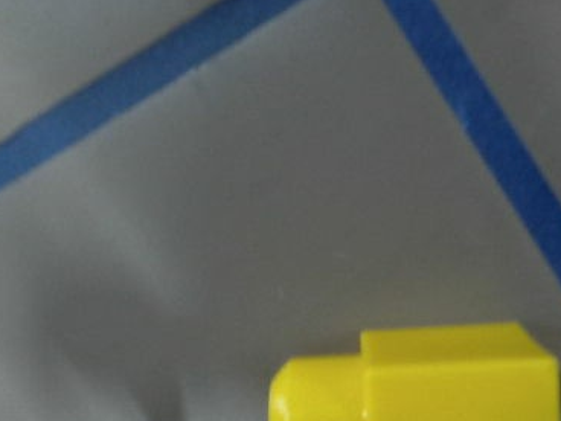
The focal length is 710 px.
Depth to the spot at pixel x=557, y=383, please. 13.6 cm
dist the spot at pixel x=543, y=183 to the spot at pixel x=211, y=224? 7.9 cm
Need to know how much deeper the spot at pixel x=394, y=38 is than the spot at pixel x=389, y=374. 2.3 cm
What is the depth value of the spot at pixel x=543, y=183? 16.2 cm
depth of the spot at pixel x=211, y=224 16.7 cm
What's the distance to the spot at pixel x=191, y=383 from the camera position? 17.0 cm
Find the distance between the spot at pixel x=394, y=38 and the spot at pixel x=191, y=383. 9.4 cm
